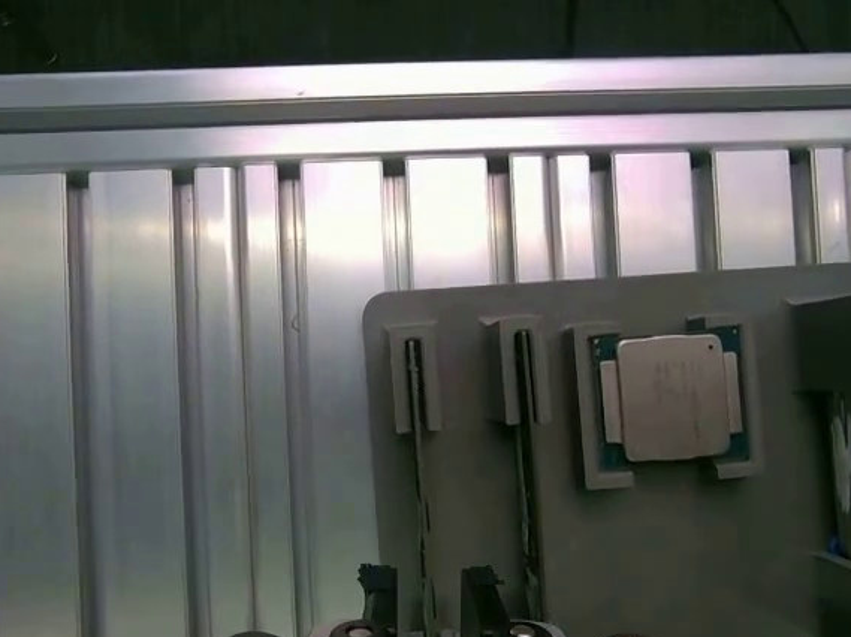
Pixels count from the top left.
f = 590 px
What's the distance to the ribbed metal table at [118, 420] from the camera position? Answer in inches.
8.6 in.

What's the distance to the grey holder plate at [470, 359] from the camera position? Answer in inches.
8.5 in.

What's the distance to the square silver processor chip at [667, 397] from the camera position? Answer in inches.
8.0 in.

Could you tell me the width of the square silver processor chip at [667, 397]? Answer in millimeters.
38 mm.

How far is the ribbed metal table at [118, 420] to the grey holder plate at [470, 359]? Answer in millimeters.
132 mm.

